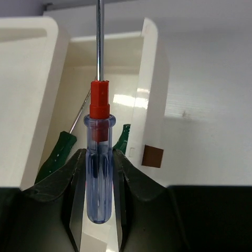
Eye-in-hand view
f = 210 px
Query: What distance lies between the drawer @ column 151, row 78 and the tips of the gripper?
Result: About 0.09 meters straight-line.
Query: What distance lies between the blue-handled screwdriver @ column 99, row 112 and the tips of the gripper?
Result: About 0.04 meters straight-line.
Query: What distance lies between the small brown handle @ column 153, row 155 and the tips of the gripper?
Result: About 0.08 meters straight-line.
